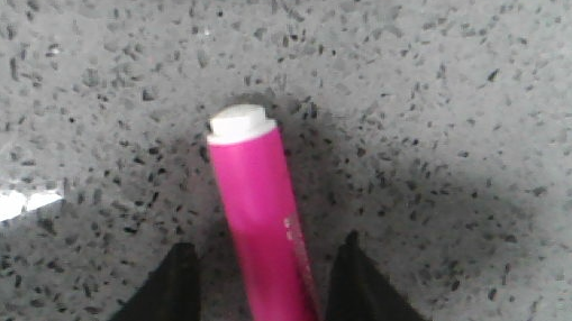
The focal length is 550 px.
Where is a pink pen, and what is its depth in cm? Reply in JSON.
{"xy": [244, 140], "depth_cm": 11.3}
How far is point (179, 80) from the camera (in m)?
0.13
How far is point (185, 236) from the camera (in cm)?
13.0
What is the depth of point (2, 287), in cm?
12.5
